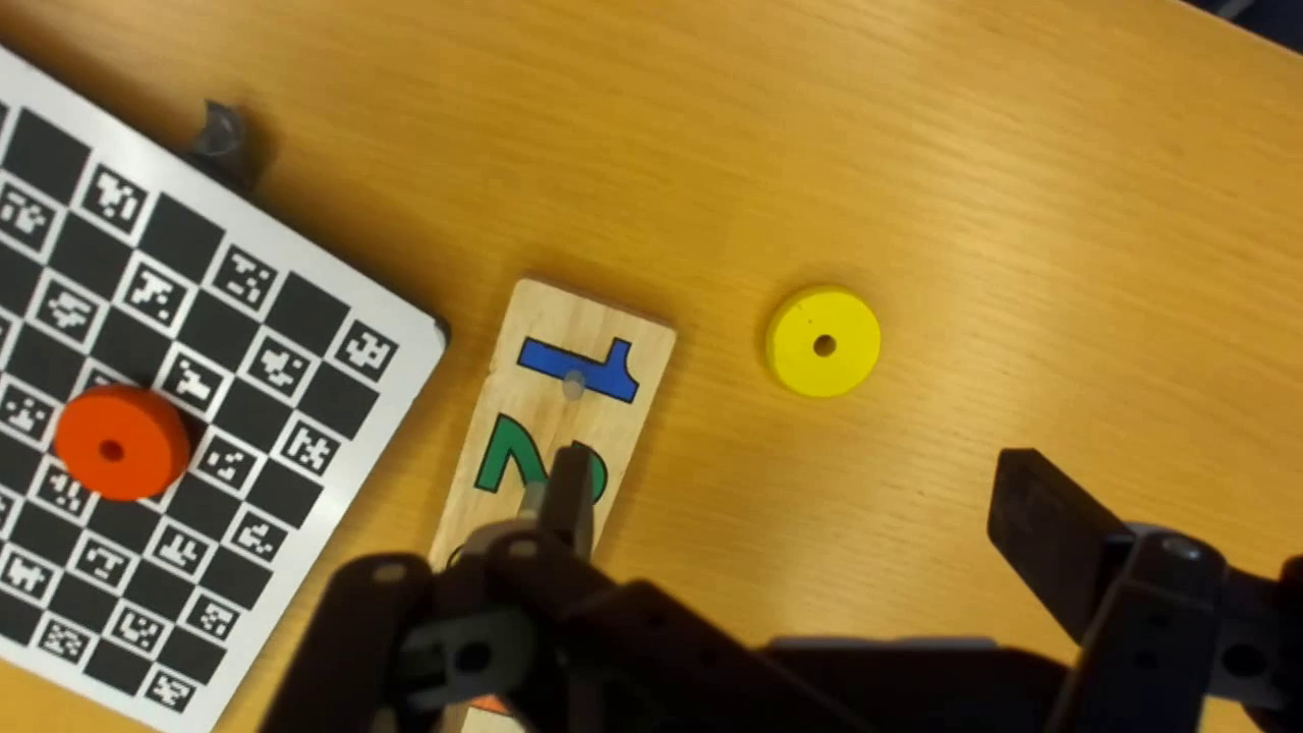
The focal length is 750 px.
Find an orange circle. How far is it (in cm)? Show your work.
Pixel: (123, 443)
Endpoints: (80, 483), (165, 398)
Size in pixels = √((165 - 80)² + (483 - 398)²) = 120 px
Actual size ≈ 3.9 cm
Depth = focal length × actual size / size in pixels = 750 × 3.9 / 120 = 24.4 cm
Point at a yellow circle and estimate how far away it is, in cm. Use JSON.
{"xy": [824, 342], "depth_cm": 24.8}
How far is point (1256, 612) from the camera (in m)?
0.110
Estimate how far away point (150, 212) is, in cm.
21.5
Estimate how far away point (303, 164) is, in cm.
23.1
